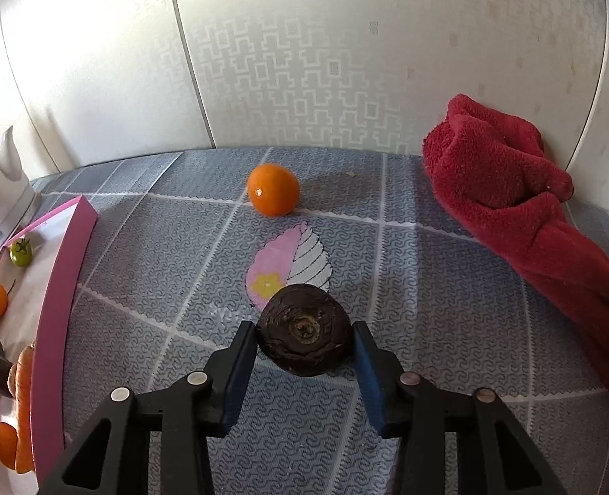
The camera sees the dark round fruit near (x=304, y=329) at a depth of 10.8 cm.
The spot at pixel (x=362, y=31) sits 14.8 cm from the camera.
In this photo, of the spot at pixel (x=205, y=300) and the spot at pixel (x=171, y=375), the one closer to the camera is the spot at pixel (x=171, y=375).
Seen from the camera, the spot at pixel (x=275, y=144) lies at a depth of 25.1 cm.
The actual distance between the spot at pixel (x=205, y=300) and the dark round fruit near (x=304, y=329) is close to 6.8 cm.
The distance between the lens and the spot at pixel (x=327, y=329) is 10.7 cm.
